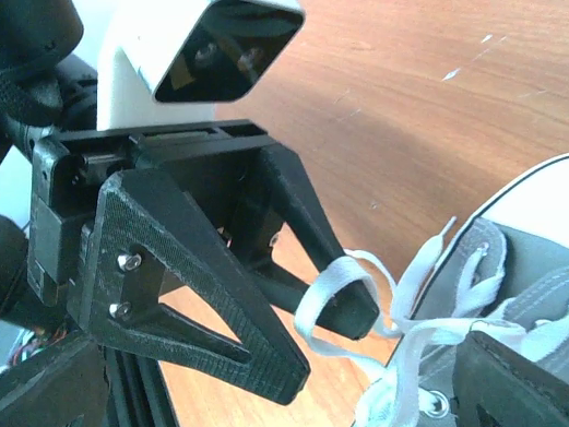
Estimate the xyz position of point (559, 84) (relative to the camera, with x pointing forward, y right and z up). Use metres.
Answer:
(0.270, 0.174, 0.081)

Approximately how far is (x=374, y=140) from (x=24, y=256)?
334mm

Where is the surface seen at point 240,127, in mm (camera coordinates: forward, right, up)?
(189, -19, 38)

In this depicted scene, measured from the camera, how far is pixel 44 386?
2.71 inches

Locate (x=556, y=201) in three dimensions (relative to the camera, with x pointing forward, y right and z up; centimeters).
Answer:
(19.0, 12.0, 0.5)

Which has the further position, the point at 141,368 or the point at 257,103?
the point at 257,103

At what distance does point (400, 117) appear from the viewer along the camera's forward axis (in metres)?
0.334

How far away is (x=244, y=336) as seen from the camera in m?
0.122

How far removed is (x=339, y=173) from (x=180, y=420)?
0.214 meters

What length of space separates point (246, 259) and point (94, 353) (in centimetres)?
10.2

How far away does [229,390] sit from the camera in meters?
0.285

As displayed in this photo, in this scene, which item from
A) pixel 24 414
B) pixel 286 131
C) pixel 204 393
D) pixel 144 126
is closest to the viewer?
pixel 24 414

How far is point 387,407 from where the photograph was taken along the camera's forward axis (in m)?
0.160

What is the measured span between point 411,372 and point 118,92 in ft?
0.436

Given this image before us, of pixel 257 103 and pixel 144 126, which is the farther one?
pixel 257 103

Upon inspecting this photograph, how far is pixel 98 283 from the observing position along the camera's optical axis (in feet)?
0.445

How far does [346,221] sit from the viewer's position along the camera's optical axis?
0.309 m

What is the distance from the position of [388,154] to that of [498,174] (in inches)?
3.21

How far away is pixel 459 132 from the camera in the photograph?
0.965ft

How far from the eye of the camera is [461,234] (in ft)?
0.733

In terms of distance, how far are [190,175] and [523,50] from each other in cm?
27.1

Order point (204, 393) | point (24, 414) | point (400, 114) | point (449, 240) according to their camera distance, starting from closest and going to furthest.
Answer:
1. point (24, 414)
2. point (449, 240)
3. point (204, 393)
4. point (400, 114)

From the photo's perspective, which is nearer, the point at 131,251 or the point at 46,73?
the point at 131,251
